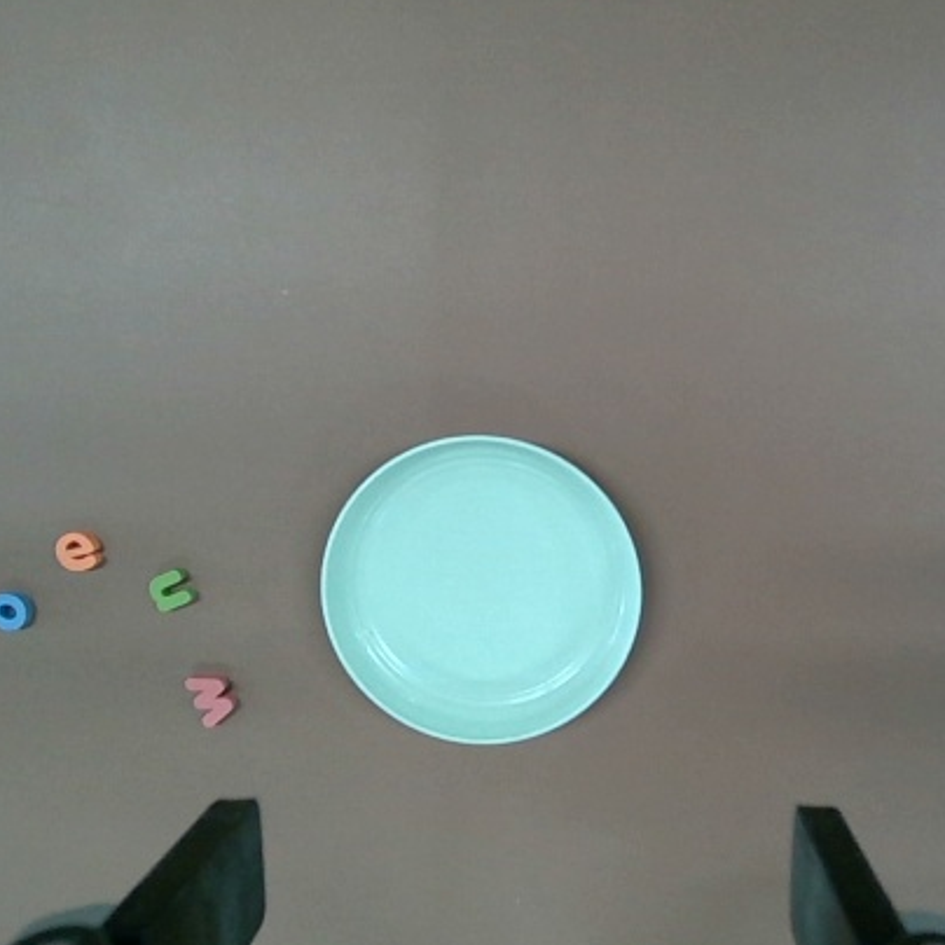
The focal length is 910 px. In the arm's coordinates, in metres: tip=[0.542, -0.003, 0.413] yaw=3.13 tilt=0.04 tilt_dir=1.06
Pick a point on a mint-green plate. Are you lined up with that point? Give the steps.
Mint-green plate: at (478, 576)
Spot straight below the gripper: (583, 497)
Gap right in the picture ~ -0.067 m
Gap up in the picture ~ -0.052 m
Picture right, in the arm's axes = (cos(yaw), sin(yaw)) = (cos(3.13), sin(3.13)) = (-1.000, 0.012)
Picture up, in the arm's axes = (-sin(yaw), cos(yaw)) = (-0.012, -1.000)
Move = gap right * picture right + gap up * picture up = -0.067 * (-1.000, 0.012) + (-0.052) * (-0.012, -1.000) = (0.068, 0.051) m
Goal = tip + move = (0.542, -0.003) + (0.068, 0.051) = (0.610, 0.048) m
Distance to move = sqrt(0.068**2 + 0.051**2) = 0.085 m
Lined up (within 0.02 m)? 0.085 >= 0.02, so no
